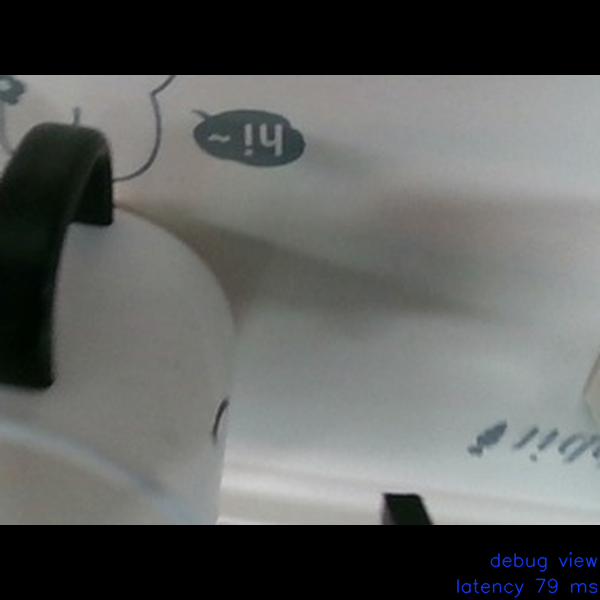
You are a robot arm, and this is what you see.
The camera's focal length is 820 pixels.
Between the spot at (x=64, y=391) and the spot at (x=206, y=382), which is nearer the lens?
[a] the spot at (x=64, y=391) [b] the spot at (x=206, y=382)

[a] the spot at (x=64, y=391)

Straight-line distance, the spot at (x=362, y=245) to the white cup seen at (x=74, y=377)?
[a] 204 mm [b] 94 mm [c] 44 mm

[b] 94 mm

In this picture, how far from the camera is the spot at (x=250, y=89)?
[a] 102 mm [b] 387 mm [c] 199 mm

[c] 199 mm

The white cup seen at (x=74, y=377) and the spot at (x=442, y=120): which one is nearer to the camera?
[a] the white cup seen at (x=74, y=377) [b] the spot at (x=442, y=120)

[a] the white cup seen at (x=74, y=377)

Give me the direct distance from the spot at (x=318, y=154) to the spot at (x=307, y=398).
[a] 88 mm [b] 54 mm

[a] 88 mm

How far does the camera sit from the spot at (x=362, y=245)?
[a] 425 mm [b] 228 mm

[b] 228 mm

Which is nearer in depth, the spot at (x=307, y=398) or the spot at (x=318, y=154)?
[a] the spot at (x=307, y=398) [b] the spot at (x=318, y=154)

[b] the spot at (x=318, y=154)

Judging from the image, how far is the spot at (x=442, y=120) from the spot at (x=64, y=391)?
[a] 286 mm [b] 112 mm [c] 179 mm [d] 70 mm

[b] 112 mm

